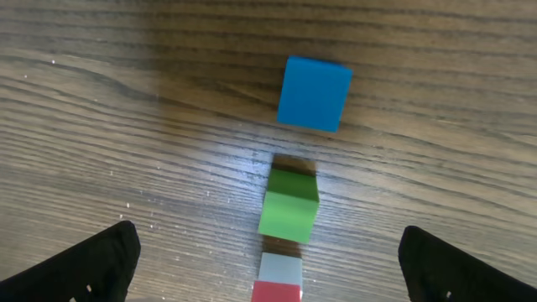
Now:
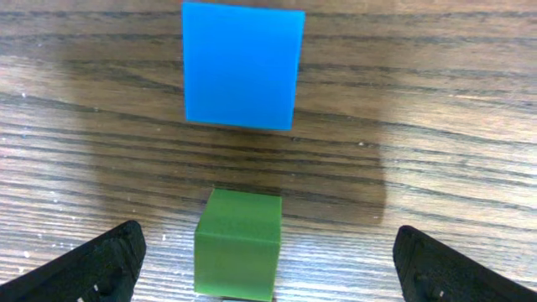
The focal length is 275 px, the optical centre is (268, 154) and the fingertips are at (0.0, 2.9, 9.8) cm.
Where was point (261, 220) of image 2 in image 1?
[305, 189]
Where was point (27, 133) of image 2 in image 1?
[152, 120]
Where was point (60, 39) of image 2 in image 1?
[190, 64]
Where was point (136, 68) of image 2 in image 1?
[234, 85]
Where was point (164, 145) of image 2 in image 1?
[242, 135]
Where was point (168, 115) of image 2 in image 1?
[249, 116]
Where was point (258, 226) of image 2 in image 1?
[304, 192]
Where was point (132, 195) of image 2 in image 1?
[213, 168]
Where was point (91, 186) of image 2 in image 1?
[186, 159]
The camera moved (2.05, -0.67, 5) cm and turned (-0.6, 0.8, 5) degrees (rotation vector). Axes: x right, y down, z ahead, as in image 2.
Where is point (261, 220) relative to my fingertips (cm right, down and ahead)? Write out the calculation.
Match in image 1: (305, 189)
Lens distortion: small
Without the rotation = (305, 189) rotated by (0.6, -0.8, -5) degrees = (304, 183)
Shift in x = 304 - 261 = 43 px
Pixels from centre = 304 - 268 = 36 px
Depth = (focal length * move right - pixels from centre * move ahead) / shift = (275 * 2.05 - 36 * 5) / 43 = (563.75 - 180) / 43 = 383.75 / 43 = 8.9 cm
Right of the camera = (x - centre x) * depth / focal length = (261 - 268) * 8.9 / 275 = -0.2 cm
Down from the camera = (y - centre y) * depth / focal length = (220 - 154) * 8.9 / 275 = 2.1 cm
Offset = (right, down, depth) - fingertips = (-0.2, 2.1, 8.9) - (0.0, 2.9, 9.8) = (-0.2, -0.8, -0.9) cm
Is that point where the fingertips would close? maybe
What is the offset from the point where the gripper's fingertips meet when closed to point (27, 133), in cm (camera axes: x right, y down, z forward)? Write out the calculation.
Match in image 1: (152, 120)
Lens distortion: small
Without the rotation = (152, 120) rotated by (0.6, -0.8, -5) degrees = (145, 127)
Shift in x = 145 - 27 = 118 px
Pixels from centre = 145 - 268 = -123 px
Depth = (focal length * move right - pixels from centre * move ahead) / shift = (275 * 2.05 - (-123) * 5) / 118 = (563.75 - (-615)) / 118 = 1178.75 / 118 = 10.0 cm
Right of the camera ~ -8.9 cm
Down from the camera ~ -0.7 cm
Offset = (right, down, depth) - fingertips = (-8.9, -0.7, 10.0) - (0.0, 2.9, 9.8) = (-8.9, -3.6, 0.2) cm
Is that point where the fingertips would close? no
